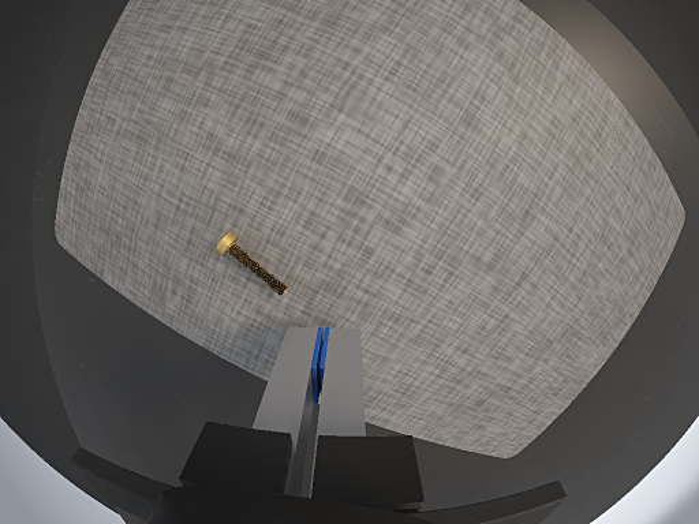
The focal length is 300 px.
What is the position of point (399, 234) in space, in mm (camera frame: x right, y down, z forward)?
(22, -12, 130)

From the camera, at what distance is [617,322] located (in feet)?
0.478

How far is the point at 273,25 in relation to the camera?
9.9 centimetres

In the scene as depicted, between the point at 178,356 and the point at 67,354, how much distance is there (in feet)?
0.460

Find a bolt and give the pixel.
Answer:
(240, 255)

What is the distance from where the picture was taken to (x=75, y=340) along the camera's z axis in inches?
6.29

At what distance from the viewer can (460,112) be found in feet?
0.366

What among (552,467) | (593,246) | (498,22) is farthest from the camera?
(552,467)

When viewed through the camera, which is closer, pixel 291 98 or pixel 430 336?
pixel 291 98

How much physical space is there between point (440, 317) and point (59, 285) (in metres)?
0.261

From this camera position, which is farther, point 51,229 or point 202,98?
point 51,229

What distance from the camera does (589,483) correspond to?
0.236 meters

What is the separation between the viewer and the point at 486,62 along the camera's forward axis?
0.103 m

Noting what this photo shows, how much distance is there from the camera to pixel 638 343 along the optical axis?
6.11 inches

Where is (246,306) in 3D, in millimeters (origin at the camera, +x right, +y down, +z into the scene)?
(-52, 22, 142)

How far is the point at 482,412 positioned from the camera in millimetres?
166

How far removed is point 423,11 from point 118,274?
0.695 ft

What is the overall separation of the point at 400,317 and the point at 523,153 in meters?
0.100
